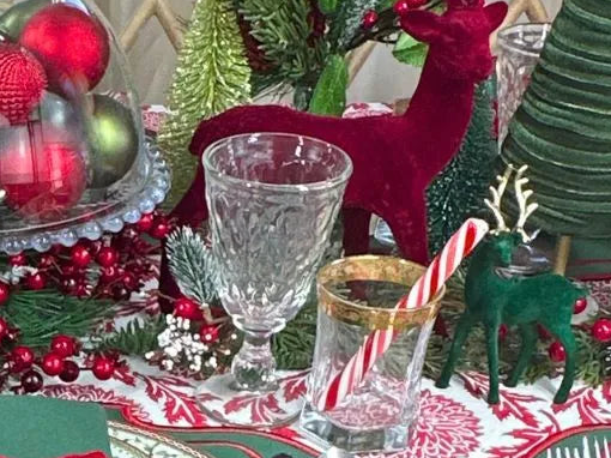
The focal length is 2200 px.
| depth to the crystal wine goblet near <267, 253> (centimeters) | 134.8 |
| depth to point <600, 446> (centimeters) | 130.1 |
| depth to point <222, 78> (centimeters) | 150.2 |
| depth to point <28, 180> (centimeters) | 139.1 |
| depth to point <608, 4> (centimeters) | 142.2 |
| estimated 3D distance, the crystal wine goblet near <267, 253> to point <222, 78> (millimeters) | 204 |
